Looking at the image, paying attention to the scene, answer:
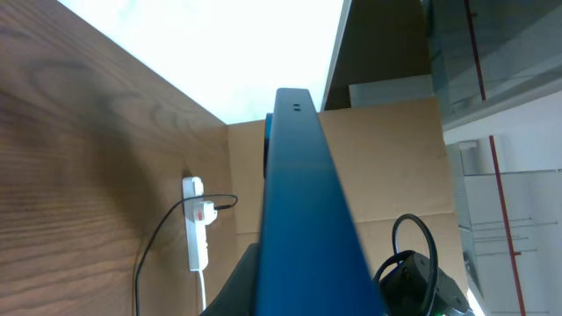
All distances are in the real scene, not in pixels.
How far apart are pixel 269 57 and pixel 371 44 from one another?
2109mm

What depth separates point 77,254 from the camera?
0.325m

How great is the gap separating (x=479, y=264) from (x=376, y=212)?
96.53 inches

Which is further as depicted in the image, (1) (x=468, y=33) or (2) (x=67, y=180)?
(1) (x=468, y=33)

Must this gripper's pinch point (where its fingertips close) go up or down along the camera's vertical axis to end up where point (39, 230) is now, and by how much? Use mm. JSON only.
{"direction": "down", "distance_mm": 39}

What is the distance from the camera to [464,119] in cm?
253.0

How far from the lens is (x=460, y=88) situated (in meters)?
2.738

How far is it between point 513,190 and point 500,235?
0.442 metres

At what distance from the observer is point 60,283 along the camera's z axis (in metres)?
0.299

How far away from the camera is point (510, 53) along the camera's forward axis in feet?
8.302

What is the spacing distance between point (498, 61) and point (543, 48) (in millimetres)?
315

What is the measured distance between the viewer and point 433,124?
38.06 inches

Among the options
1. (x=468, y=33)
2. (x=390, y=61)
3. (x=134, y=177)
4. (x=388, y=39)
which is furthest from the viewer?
(x=468, y=33)

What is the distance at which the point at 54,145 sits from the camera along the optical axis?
311 mm

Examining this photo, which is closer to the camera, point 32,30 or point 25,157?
point 25,157

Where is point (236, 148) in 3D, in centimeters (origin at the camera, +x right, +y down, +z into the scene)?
(-17.5, -3.5, 106.7)

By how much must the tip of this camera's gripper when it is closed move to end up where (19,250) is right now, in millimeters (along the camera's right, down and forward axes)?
(-243, 52, 166)

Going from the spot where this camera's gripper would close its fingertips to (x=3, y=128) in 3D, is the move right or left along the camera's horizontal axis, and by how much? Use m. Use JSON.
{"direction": "left", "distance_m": 0.256}

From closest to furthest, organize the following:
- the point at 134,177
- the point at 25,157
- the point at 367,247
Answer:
the point at 25,157, the point at 134,177, the point at 367,247

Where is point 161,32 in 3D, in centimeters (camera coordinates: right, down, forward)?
(-18.8, -19.4, 43.4)

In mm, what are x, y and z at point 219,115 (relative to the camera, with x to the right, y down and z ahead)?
(-211, -142, 946)

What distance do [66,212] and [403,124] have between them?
0.948 m

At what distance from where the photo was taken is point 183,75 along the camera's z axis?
1.962 ft

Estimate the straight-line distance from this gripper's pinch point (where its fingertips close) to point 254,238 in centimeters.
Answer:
96.3

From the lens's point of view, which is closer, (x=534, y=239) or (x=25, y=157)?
(x=25, y=157)

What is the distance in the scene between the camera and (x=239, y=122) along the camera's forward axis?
1070 millimetres

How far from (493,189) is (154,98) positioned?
315.6 centimetres
